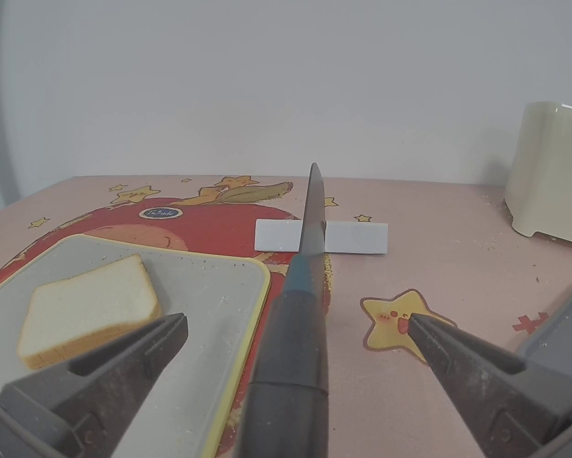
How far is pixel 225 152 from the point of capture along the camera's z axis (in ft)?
1.37

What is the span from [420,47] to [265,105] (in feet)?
0.92

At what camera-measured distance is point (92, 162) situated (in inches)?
18.71

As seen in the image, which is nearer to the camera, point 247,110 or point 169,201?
point 169,201

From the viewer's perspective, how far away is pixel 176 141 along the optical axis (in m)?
0.42

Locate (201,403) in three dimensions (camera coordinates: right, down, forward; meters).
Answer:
(-0.040, 0.083, 0.096)

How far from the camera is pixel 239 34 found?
0.31 meters

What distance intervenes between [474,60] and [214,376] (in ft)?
1.72

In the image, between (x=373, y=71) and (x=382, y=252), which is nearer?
(x=382, y=252)

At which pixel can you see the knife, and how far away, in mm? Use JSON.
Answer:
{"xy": [290, 372], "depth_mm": 64}

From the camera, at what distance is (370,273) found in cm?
18.1

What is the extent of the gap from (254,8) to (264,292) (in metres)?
0.42

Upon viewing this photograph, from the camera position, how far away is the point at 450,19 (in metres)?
0.24

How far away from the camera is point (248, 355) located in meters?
0.12

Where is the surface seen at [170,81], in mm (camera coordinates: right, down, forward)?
(-221, -269, 365)

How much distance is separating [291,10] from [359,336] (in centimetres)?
44.0

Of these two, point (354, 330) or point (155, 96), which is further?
point (155, 96)

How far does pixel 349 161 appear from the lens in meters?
0.39

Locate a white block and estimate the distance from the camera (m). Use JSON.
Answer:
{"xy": [358, 237], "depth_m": 0.194}
